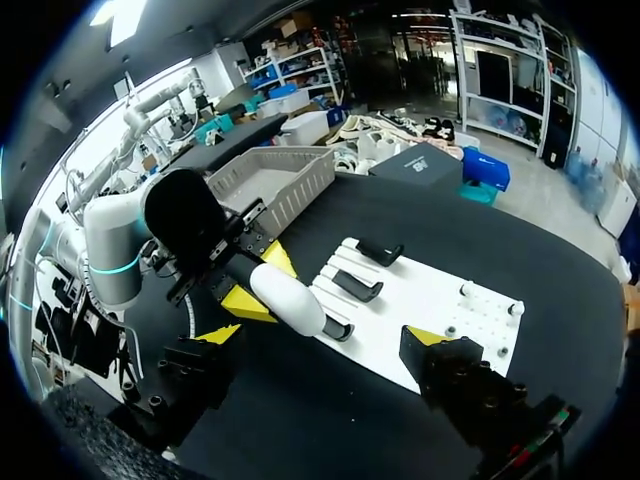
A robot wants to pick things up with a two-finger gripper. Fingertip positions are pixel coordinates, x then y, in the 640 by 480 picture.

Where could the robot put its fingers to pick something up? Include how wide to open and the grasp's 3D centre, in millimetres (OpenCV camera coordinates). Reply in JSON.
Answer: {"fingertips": [[350, 305], [366, 279]], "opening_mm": 42, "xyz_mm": [44, 53, 269]}

